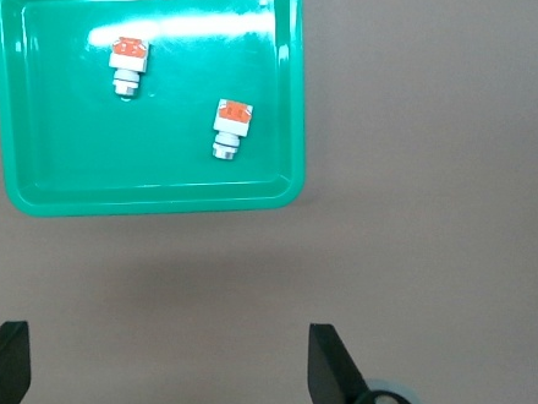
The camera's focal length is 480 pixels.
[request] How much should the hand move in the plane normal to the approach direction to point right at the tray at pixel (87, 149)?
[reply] left: 12.1 centimeters, up: 3.4 centimeters
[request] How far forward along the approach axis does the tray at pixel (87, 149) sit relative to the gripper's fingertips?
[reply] 38.7 centimeters
